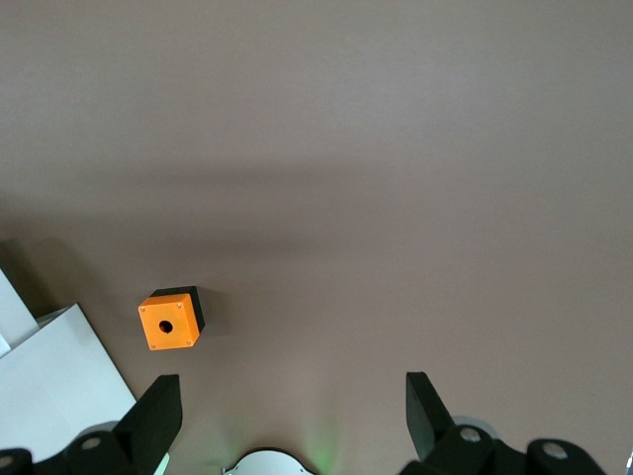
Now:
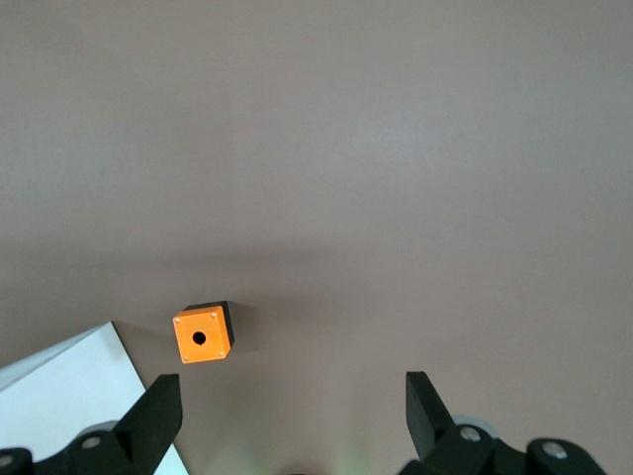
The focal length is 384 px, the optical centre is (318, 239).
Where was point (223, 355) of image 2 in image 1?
[190, 343]
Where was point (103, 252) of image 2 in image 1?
[62, 232]
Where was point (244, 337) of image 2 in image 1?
[214, 322]
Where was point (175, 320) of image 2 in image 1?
[140, 308]
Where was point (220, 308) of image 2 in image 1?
[187, 296]
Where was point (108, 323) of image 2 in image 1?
[74, 304]
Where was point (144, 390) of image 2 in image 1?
[115, 369]
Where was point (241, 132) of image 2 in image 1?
[208, 107]
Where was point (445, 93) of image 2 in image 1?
[437, 72]
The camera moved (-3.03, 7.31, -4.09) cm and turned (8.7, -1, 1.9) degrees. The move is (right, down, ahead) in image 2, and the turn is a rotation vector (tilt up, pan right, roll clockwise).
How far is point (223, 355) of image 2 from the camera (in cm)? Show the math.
In image 1: (190, 343)
Lens distortion: small
Corrected for the turn = (190, 343) rotated by (-8.7, 1, -1.9) degrees = (195, 412)
Disparity in y = 412 - 355 = 57 px
Pixels from centre = 412 - 239 = 173 px
Depth = (focal length * move down - pixels from centre * move ahead) / disparity = (384 * 7.31 - 173 * (-4.09)) / 57 = (2807.04 - (-707.57)) / 57 = 3514.61 / 57 = 61.7 cm
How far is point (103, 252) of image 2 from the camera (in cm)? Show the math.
In image 1: (62, 232)
Lens distortion: small
Corrected for the turn = (62, 232) rotated by (-8.7, 1, -1.9) degrees = (70, 299)
Disparity in y = 299 - 252 = 47 px
Pixels from centre = 299 - 239 = 60 px
Depth = (focal length * move down - pixels from centre * move ahead) / disparity = (384 * 7.31 - 60 * (-4.09)) / 47 = (2807.04 - (-245.4)) / 47 = 3052.44 / 47 = 64.9 cm
